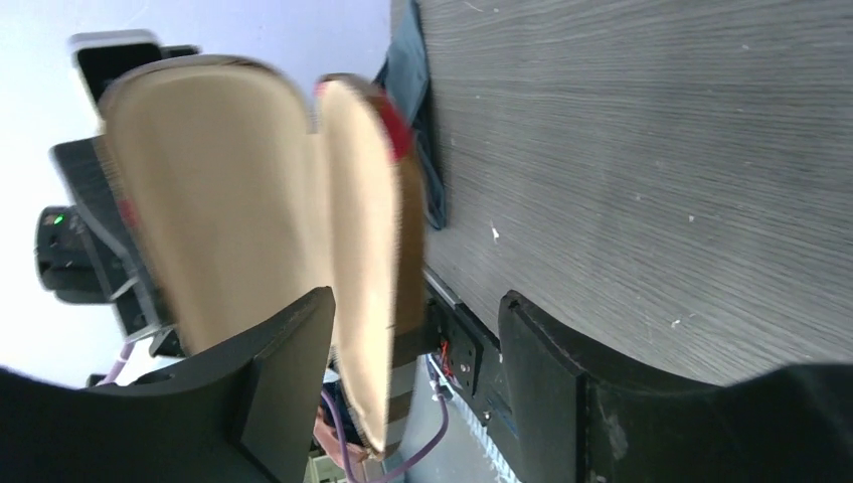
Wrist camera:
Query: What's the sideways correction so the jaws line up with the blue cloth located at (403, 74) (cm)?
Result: Left: 1.6 centimeters
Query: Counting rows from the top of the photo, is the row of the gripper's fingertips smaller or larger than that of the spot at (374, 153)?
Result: Larger
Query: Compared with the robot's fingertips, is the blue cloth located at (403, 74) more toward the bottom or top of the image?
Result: Top
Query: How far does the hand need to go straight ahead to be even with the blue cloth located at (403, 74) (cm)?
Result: Approx. 41.0 centimeters
